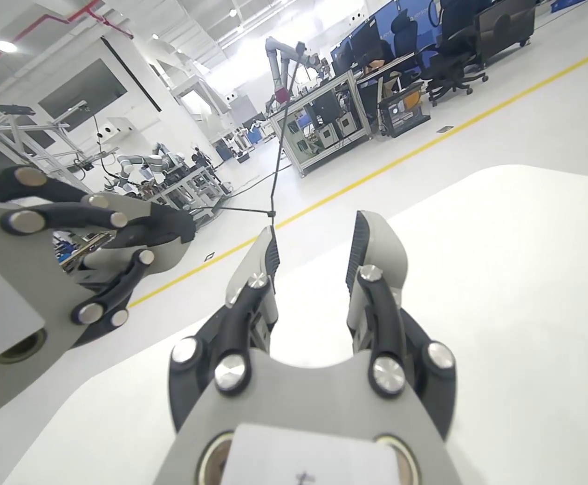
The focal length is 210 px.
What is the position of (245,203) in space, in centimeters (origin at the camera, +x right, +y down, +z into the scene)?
(-83.2, -70.3, 369.0)

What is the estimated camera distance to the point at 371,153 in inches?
97.86

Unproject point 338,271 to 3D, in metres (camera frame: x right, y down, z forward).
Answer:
(0.080, 0.049, 0.363)

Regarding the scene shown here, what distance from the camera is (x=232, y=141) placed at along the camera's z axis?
634.7 centimetres

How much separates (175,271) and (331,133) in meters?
2.82

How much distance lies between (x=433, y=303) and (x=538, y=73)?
131.98 inches

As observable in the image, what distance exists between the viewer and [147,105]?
5404mm

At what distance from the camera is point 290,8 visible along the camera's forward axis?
17.000ft

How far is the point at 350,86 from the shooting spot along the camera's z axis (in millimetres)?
2487

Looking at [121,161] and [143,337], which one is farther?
[121,161]

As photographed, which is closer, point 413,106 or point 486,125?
point 486,125

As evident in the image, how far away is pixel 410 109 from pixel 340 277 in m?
2.94

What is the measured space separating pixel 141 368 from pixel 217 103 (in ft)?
22.91

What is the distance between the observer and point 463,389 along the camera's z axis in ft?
0.59

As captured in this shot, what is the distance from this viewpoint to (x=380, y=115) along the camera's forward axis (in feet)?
8.09

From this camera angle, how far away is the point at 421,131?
217.4 cm

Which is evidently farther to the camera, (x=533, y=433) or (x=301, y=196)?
(x=301, y=196)
